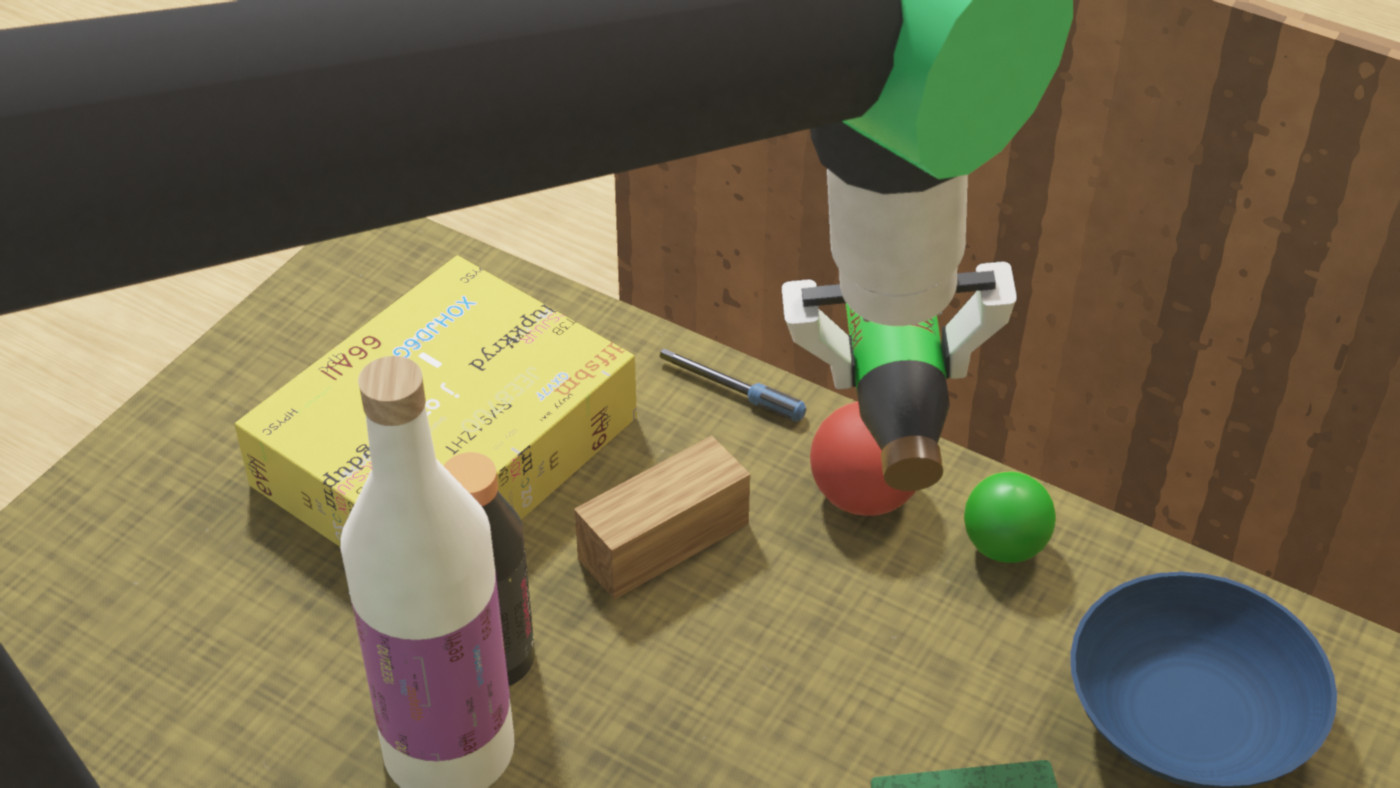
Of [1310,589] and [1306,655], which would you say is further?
[1310,589]

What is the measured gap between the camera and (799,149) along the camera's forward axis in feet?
5.560

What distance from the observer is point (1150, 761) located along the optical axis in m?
1.104

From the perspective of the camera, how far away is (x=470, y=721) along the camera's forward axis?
1.053 m

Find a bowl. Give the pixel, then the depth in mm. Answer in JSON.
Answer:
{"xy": [1203, 680], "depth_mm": 1152}

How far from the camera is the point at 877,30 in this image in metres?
0.745

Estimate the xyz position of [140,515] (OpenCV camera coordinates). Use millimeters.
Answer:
(-359, 78, 1246)

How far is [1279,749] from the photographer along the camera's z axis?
110.5cm

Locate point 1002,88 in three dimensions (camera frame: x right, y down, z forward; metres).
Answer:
(0.125, -0.126, 0.799)

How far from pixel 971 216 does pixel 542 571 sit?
59.4 centimetres

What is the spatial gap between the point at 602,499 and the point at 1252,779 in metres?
0.412

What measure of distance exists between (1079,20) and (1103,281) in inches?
9.58

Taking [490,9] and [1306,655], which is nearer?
[490,9]

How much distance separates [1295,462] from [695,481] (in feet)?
2.113

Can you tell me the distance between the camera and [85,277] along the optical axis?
52.9cm

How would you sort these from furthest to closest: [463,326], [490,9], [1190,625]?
1. [463,326]
2. [1190,625]
3. [490,9]

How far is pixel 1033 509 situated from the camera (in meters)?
1.183

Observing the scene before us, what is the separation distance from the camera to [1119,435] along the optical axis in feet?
5.585

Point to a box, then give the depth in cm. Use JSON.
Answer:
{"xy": [477, 394], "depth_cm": 124.0}
